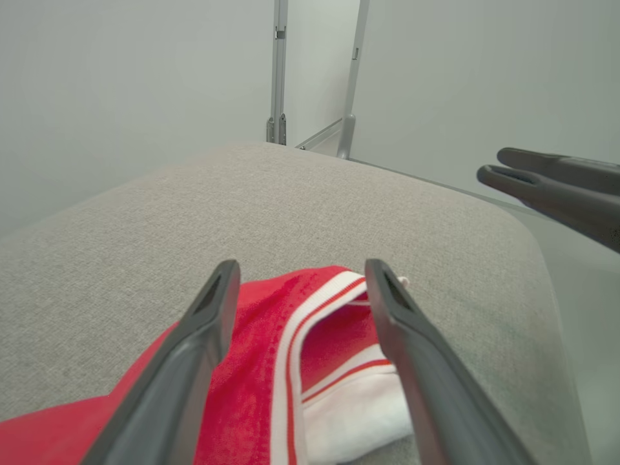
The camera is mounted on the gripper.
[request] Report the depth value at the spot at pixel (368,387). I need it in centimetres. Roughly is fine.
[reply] Roughly 17 centimetres.
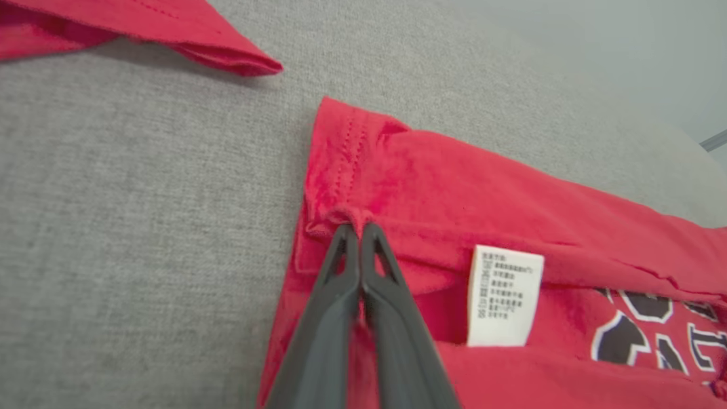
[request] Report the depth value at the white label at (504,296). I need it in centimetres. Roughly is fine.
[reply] Roughly 11 centimetres.
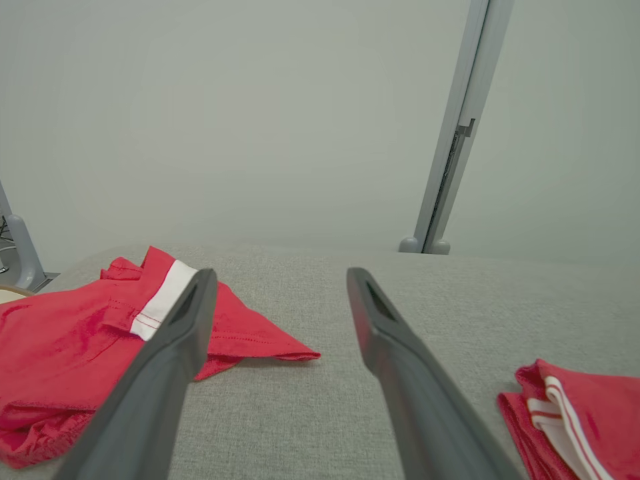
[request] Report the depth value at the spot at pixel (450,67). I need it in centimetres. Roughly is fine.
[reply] Roughly 63 centimetres.
